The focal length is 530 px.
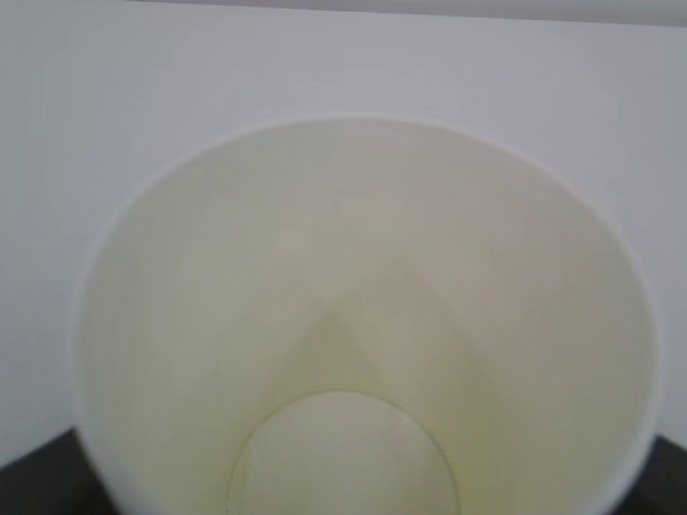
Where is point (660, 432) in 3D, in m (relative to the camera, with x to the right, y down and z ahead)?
(0.085, 0.051, 0.142)

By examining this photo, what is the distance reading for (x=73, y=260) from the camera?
0.176 meters

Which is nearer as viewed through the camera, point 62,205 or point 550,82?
point 62,205

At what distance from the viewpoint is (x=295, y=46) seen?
0.994 ft

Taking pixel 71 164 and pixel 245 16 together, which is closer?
pixel 71 164

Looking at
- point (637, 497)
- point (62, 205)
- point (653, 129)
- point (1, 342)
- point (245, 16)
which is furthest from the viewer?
point (245, 16)

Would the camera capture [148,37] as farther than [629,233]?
Yes

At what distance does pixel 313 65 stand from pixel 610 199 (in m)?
0.163

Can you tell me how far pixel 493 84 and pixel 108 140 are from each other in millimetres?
191

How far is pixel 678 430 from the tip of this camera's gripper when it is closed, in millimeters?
92

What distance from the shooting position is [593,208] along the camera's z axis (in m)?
0.207

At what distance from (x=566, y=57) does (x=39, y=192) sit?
0.281 metres

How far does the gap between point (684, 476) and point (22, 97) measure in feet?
0.921

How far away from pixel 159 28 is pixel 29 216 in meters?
0.168

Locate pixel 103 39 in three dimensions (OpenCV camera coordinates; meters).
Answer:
(-0.134, -0.112, 0.298)

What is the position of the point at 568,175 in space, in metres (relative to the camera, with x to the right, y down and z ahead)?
(0.095, -0.027, 0.224)

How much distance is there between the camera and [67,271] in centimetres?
17.2

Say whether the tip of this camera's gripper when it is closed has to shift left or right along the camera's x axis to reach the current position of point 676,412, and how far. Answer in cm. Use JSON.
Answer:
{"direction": "right", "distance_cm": 8.9}

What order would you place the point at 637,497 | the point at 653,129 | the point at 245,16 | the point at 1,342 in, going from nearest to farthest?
1. the point at 637,497
2. the point at 1,342
3. the point at 653,129
4. the point at 245,16

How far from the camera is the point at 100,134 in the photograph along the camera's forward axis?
0.229 m

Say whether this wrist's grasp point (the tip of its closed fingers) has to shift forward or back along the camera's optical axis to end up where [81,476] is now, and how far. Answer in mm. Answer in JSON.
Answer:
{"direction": "back", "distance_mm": 52}

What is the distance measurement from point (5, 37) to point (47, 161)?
0.430 ft

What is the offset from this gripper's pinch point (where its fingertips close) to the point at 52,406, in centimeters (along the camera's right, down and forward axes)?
(-7.8, 1.1, 1.8)

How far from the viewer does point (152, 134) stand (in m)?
0.231

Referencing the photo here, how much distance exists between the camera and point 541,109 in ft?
0.863

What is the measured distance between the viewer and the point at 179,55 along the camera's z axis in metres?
0.288

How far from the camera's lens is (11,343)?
0.151 meters
